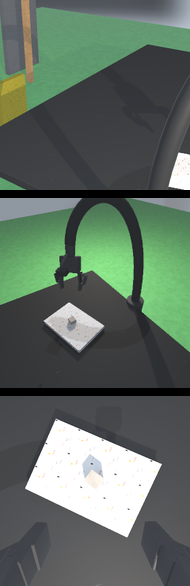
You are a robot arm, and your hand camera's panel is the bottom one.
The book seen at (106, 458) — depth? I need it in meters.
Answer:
0.248 meters
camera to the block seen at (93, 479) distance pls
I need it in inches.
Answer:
9.0 inches
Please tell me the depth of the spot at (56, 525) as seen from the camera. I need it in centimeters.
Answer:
27.2 centimeters
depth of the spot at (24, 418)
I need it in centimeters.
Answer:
27.7 centimeters
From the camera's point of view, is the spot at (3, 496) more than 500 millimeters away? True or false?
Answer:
false
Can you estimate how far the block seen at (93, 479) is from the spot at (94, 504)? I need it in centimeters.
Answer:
5.2 centimeters
